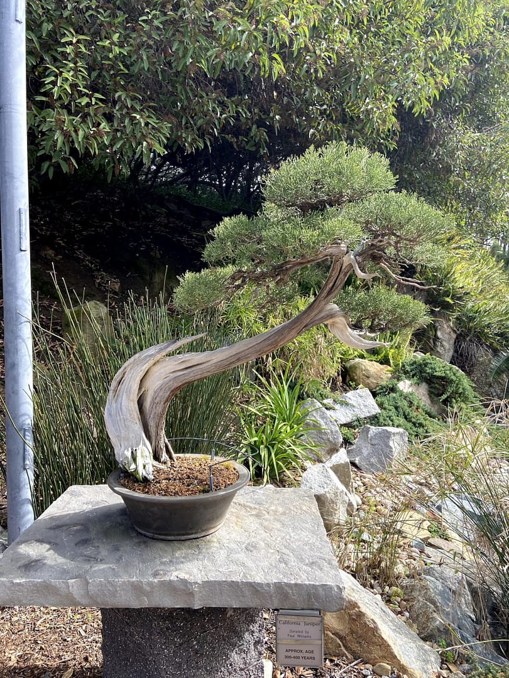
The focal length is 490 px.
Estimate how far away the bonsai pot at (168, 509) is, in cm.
135.2
